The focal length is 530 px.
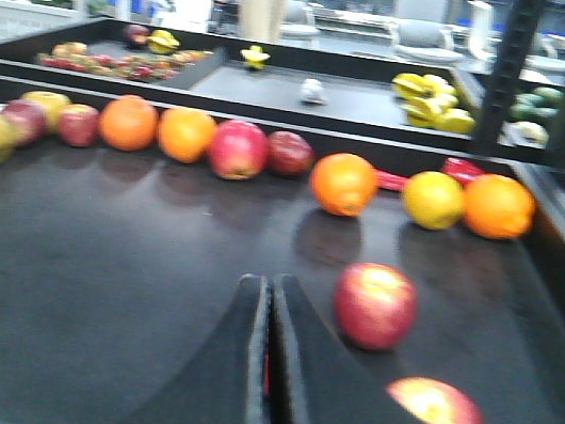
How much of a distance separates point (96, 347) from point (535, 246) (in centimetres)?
58.4

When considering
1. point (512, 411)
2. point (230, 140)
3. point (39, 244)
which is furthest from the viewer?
point (230, 140)

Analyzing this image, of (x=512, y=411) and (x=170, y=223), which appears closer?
(x=512, y=411)

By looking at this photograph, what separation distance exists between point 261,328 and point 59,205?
0.690 metres

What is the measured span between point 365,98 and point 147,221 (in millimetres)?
937

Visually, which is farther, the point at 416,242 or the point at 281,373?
the point at 416,242

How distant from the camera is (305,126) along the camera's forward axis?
1037 millimetres

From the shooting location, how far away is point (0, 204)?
27.39 inches

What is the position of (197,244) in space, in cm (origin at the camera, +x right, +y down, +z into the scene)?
(-10.8, 4.1, 67.2)

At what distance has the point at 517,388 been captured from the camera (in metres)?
0.519

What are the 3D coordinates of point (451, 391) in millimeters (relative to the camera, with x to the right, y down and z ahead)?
(122, 130, 397)

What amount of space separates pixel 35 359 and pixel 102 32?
1495 mm

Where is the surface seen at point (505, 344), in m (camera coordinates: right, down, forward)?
(0.235, 0.139, 0.575)

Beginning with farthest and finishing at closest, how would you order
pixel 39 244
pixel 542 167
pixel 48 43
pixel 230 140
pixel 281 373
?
pixel 48 43 → pixel 542 167 → pixel 230 140 → pixel 39 244 → pixel 281 373

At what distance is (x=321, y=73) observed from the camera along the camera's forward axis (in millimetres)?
1703

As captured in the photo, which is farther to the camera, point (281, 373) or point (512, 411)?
point (512, 411)

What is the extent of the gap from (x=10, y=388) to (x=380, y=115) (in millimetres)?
1077

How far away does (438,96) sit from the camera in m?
1.408

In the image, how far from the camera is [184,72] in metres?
1.326

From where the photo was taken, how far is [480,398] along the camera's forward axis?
498 millimetres

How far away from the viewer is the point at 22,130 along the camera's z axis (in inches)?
33.00

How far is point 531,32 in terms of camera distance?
811 mm

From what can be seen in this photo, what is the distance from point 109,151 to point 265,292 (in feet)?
2.835
